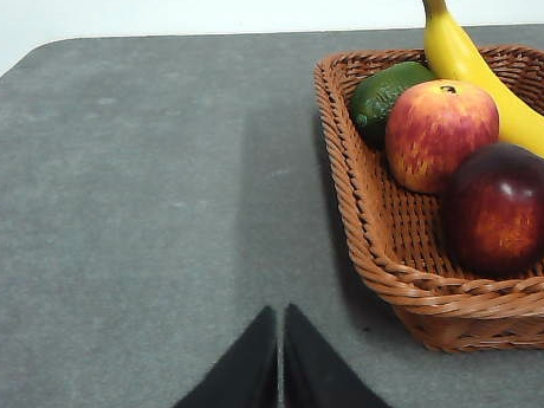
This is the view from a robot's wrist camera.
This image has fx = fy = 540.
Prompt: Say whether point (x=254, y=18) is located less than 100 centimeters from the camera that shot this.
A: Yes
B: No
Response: A

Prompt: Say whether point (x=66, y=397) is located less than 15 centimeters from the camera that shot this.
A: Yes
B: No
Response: B

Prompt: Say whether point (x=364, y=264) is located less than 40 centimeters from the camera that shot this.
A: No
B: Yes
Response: B

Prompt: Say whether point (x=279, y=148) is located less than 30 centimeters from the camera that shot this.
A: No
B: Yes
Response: A

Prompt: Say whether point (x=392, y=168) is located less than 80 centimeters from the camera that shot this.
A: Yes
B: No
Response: A

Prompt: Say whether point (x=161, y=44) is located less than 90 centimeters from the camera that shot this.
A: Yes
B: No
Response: A

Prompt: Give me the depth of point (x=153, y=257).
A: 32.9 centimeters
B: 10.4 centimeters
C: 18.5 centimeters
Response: A

